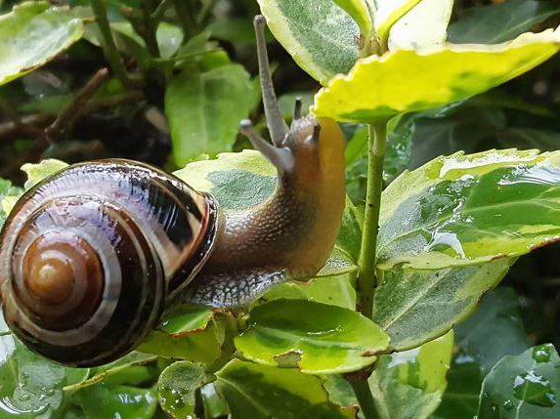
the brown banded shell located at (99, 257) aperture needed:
0.9 inches
